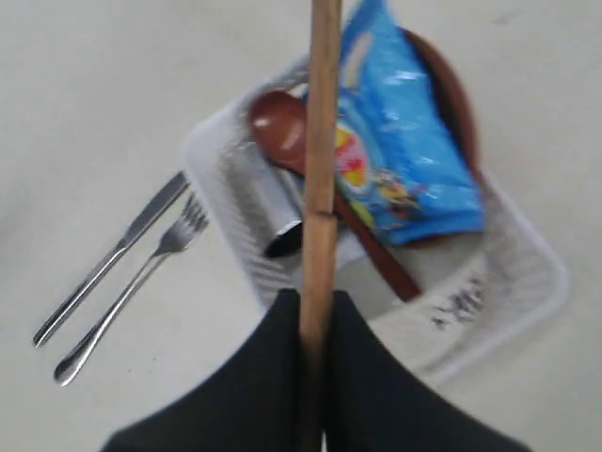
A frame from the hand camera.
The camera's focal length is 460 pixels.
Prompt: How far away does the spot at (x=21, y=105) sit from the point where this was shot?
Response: 494 mm

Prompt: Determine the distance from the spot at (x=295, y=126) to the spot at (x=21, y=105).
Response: 356 mm

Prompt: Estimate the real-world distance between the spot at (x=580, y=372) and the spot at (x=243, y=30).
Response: 379 mm

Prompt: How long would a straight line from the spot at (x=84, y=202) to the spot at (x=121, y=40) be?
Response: 172 mm

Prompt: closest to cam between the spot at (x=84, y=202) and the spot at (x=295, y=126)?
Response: the spot at (x=295, y=126)

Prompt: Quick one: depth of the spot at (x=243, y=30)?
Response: 435 mm

